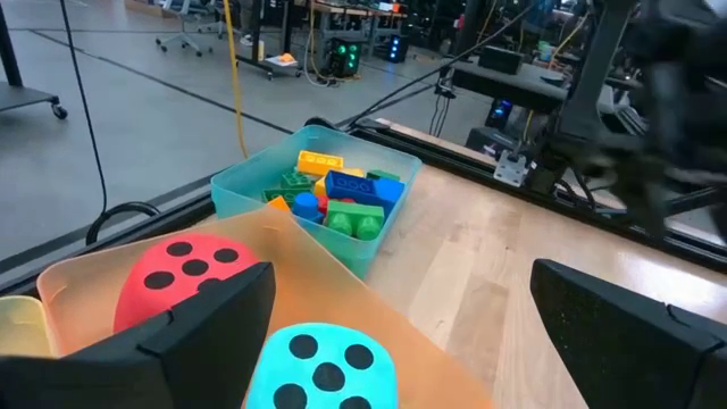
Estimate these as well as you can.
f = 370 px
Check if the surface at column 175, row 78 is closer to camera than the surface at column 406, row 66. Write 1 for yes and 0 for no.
1
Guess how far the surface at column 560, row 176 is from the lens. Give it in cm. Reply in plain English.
It's about 64.7 cm away.
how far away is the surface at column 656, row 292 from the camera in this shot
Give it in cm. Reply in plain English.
The surface at column 656, row 292 sits about 49.2 cm away.
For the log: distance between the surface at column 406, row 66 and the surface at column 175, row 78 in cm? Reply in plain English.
Just about 315.0 cm.
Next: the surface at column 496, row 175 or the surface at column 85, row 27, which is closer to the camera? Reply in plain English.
Closer: the surface at column 496, row 175
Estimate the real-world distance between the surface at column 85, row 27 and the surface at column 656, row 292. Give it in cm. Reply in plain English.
The distance is about 582.7 cm.
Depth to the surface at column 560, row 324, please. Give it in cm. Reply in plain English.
It's about 9.3 cm away.
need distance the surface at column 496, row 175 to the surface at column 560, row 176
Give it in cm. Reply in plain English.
Around 10.7 cm, point to point.
